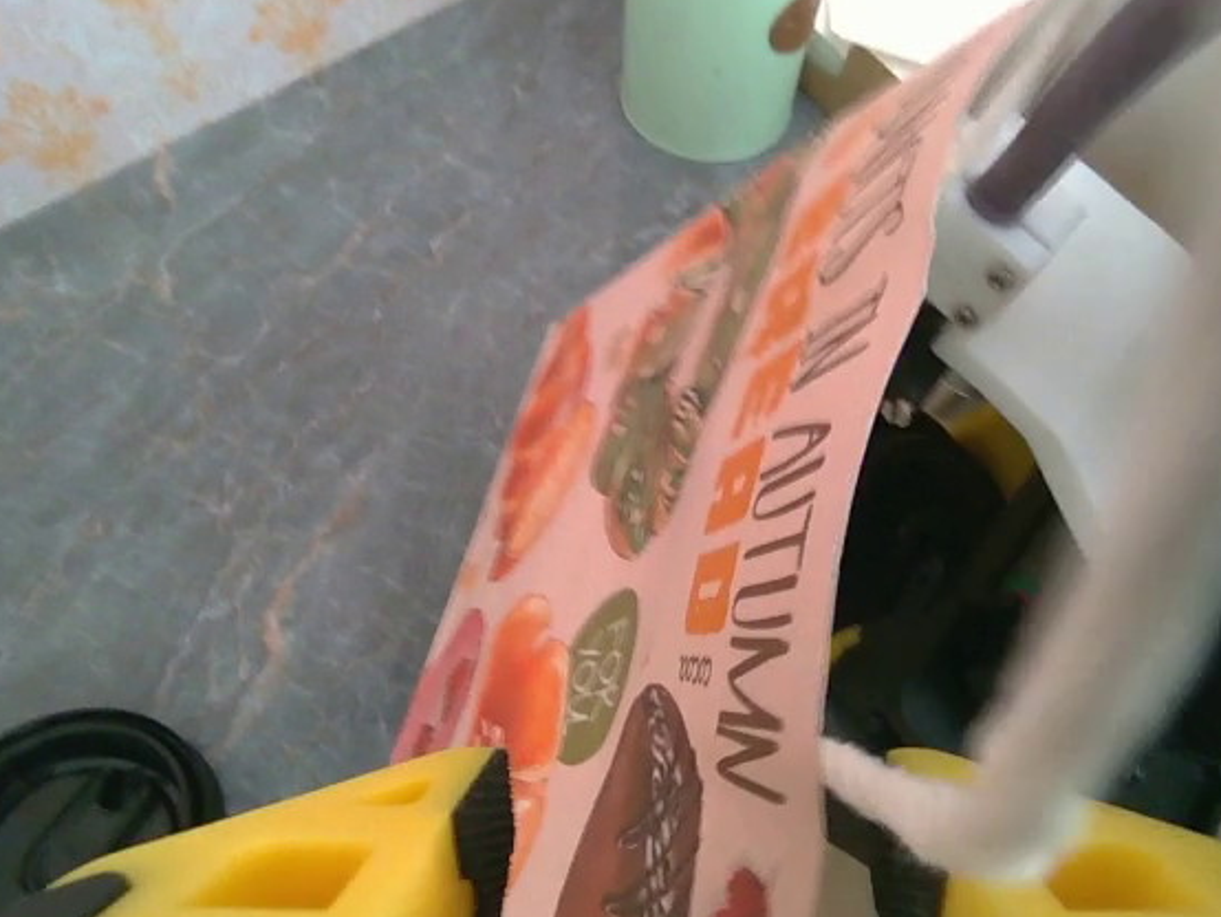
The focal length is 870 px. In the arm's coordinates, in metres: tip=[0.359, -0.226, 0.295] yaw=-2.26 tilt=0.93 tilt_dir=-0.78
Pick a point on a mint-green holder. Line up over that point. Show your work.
Mint-green holder: pixel (706, 89)
Going straight down, the gripper lands at: (611, 878)
Error right in the image ≈ 0.036 m
Error up in the image ≈ 0.386 m
Image right, in the arm's axes = (cos(yaw), sin(yaw)) = (cos(-2.26), sin(-2.26)) = (-0.636, -0.772)
Image up, in the arm's axes = (-sin(yaw), cos(yaw)) = (0.772, -0.636)
Move = error right · image right + error up · image up = 0.036 · (-0.636, -0.772) + 0.386 · (0.772, -0.636) = (0.275, -0.273) m
New position = tip + move = (0.359, -0.226) + (0.275, -0.273) = (0.634, -0.499) m
Length of the move = √(0.275² + (-0.273)²) = 0.387 m
Lined up to begin with (within 0.02 m)? 0.387 ≥ 0.02, so no
